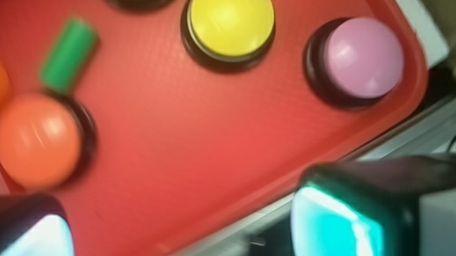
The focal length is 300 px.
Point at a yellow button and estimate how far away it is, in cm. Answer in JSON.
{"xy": [232, 15], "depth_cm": 28.5}
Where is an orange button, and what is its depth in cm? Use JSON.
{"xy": [36, 132], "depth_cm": 27.2}
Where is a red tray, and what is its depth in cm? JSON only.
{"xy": [201, 146], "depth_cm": 30.9}
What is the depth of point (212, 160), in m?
0.31
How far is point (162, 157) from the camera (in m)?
0.31
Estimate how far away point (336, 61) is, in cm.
28.7
